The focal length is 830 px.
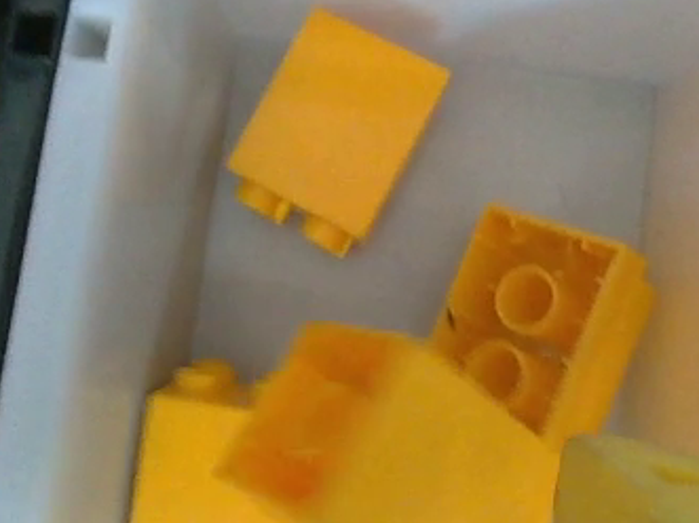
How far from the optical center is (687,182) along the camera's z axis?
167 mm

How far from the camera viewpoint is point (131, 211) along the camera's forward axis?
13.7cm

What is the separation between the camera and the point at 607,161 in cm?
19.3

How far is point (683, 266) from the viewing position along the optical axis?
0.166 m

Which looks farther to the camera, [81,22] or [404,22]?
[404,22]

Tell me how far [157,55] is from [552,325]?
0.089 m

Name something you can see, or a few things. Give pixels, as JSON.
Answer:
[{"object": "blurred orange brick", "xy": [395, 473]}]

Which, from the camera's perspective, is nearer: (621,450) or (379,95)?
(621,450)

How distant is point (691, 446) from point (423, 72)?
83 mm

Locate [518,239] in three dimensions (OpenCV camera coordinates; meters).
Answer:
(0.034, -0.005, 0.174)

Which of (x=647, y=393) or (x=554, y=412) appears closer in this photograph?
(x=554, y=412)

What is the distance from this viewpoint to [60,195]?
0.399ft

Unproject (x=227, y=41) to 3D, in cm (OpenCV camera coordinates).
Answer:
(-2.8, -5.0, 18.1)

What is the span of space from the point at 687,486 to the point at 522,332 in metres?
0.081

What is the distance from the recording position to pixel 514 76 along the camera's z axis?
192 millimetres

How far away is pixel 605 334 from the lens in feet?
0.524

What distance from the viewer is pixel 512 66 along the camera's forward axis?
18.8 cm

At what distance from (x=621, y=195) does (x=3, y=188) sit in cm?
13.5
